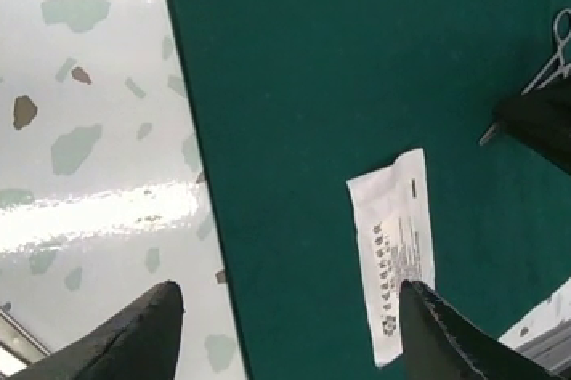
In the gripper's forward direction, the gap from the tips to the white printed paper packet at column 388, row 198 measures 15.7 cm.
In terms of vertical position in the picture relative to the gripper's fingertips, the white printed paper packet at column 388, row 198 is further up.
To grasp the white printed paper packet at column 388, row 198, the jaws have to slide right.
